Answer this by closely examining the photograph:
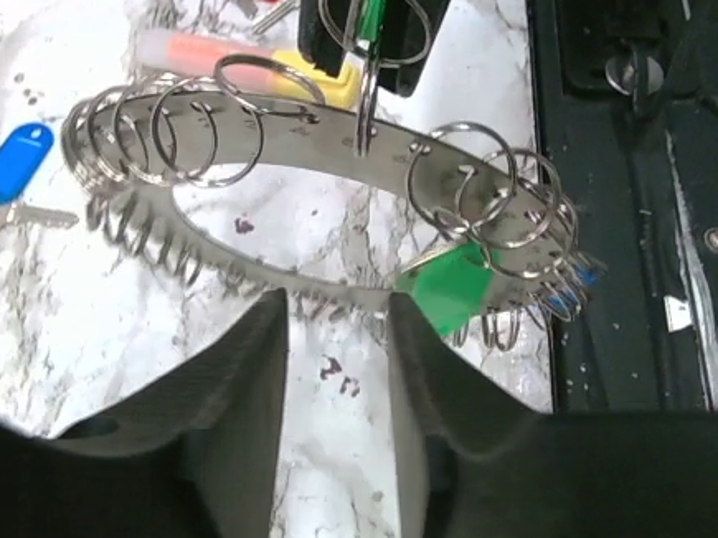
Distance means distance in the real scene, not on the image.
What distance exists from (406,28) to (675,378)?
0.764ft

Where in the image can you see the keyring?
(330, 122)

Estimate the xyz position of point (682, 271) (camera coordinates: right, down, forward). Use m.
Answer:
(0.149, 0.001, 0.294)

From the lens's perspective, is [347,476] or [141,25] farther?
[141,25]

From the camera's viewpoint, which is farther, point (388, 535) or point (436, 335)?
point (388, 535)

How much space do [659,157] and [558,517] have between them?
320 millimetres

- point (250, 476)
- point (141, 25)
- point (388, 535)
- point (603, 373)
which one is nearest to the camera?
point (250, 476)

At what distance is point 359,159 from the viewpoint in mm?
124

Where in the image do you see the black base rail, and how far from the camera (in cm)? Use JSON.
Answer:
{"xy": [692, 233], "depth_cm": 29.8}

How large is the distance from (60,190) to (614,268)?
265 millimetres

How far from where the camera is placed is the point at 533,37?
1.158ft

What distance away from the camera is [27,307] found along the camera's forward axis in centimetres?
28.8

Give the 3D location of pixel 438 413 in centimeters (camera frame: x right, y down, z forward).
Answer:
(1.0, 1.8, 8.2)

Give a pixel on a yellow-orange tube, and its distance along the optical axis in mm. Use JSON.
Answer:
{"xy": [193, 51], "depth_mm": 329}

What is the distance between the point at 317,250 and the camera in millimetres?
299

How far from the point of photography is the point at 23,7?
0.36 metres

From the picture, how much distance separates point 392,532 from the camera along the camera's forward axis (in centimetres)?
25.2

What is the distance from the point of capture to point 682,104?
329 mm

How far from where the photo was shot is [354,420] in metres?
0.27
